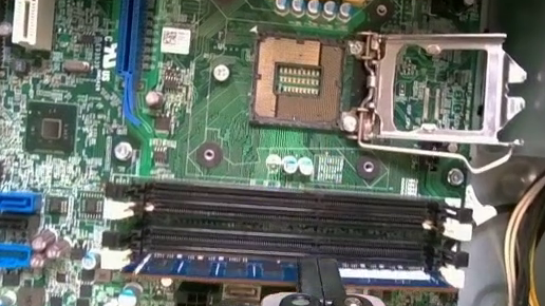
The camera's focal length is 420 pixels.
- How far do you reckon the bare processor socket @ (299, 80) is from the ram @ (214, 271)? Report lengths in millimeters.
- Looks like 92 mm.
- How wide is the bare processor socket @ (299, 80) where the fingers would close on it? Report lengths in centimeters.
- roughly 3.9 cm
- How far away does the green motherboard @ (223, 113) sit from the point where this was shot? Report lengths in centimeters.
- About 19.3 cm from the camera.
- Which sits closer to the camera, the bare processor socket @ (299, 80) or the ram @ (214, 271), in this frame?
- The ram, I think.
